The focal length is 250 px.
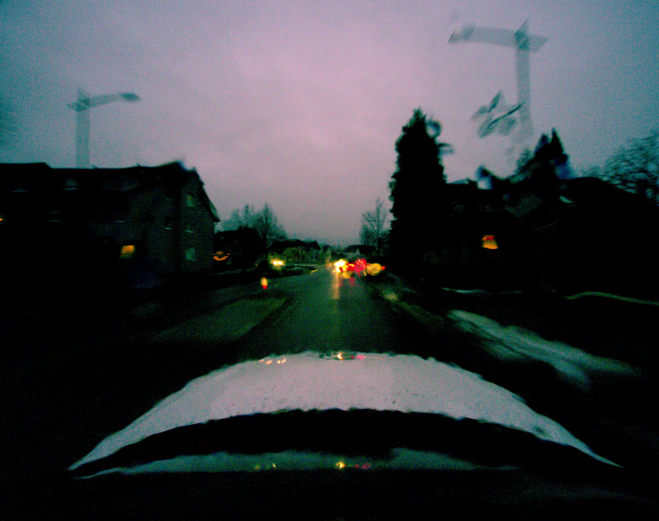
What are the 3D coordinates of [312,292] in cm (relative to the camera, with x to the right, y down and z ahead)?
(-103, 154, 1155)

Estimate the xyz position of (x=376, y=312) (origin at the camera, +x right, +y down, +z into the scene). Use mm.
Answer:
(1226, 1522, 7158)

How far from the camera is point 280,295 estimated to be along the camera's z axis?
9476mm

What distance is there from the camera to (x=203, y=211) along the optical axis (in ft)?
95.8

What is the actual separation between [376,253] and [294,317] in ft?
40.4

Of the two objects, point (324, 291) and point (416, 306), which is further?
point (324, 291)

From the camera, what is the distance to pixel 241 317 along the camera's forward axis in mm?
6552

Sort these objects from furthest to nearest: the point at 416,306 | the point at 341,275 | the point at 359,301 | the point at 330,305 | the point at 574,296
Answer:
the point at 341,275, the point at 359,301, the point at 330,305, the point at 416,306, the point at 574,296

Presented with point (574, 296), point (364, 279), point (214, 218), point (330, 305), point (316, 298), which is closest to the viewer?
point (574, 296)

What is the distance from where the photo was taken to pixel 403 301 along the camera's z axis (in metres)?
8.73

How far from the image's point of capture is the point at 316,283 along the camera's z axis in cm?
1678

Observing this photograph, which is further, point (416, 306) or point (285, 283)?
point (285, 283)

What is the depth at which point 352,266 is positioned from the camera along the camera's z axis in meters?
26.7

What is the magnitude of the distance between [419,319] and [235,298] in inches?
265

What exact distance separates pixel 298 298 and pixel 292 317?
3.29 metres

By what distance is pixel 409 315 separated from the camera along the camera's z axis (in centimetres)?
679

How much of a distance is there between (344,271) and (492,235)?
45.2 feet

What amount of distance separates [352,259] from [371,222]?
915 cm

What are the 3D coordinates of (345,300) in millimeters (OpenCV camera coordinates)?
(426, 1524, 9276)

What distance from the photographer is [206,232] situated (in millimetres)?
29662

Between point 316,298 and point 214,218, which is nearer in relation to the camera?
point 316,298

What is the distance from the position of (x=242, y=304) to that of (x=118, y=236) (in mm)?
17261

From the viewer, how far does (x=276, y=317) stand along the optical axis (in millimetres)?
6616
